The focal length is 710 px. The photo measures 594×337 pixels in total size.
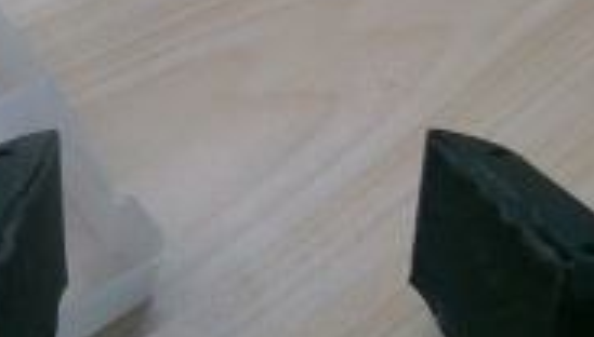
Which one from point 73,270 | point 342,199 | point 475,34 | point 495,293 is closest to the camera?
point 495,293

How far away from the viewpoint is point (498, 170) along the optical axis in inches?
3.62

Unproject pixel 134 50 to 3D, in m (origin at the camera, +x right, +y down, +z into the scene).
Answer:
(-0.038, -0.028, 0.160)

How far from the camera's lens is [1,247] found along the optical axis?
0.069 m

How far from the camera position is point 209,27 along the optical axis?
169 mm

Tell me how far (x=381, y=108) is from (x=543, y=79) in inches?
1.79

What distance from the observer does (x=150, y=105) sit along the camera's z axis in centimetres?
15.4

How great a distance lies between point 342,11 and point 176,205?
7.2 cm

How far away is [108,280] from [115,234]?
0.034ft

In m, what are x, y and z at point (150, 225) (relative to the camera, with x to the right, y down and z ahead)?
(-0.029, 0.011, 0.139)

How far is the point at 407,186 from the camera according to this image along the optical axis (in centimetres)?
16.1

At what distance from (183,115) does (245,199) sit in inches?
0.94

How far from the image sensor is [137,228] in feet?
0.454

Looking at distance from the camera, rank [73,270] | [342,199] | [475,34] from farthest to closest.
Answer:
[475,34]
[342,199]
[73,270]

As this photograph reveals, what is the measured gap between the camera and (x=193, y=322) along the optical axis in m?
0.133

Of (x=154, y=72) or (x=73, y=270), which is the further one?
(x=154, y=72)

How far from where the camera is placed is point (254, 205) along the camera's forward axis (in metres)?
0.148

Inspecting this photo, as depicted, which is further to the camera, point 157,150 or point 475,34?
point 475,34

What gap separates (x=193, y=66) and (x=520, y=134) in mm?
79

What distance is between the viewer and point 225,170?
5.92 inches

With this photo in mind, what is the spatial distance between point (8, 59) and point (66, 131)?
23 mm

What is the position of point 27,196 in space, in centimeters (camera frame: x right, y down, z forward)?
(-3.2, 0.3, 7.9)
